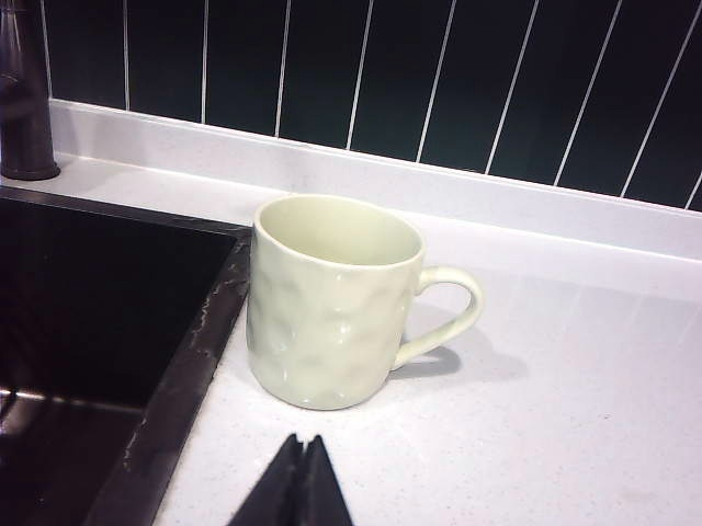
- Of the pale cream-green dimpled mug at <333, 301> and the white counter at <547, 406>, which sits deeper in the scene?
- Between the pale cream-green dimpled mug at <333, 301> and the white counter at <547, 406>, the one lying at greater depth is the white counter.
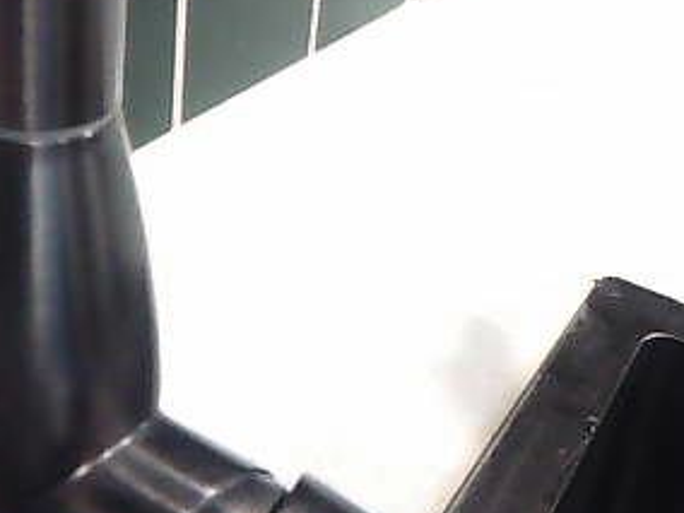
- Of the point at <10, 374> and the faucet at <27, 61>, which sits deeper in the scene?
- Between the point at <10, 374> and the faucet at <27, 61>, the one lying at greater depth is the point at <10, 374>.
